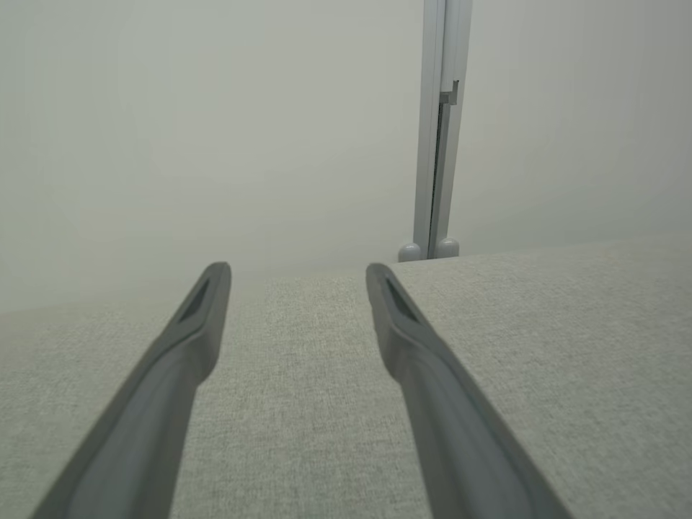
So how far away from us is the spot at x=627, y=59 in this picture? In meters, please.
I'd say 0.554 meters.
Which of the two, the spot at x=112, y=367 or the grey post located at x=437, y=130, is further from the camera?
The grey post located at x=437, y=130 is farther.
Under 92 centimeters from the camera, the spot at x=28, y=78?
yep
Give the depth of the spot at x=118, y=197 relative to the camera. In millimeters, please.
Somewhere near 525 millimeters.
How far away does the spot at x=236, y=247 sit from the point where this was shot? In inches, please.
About 23.4 inches from the camera.
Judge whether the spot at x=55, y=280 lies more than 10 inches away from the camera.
yep
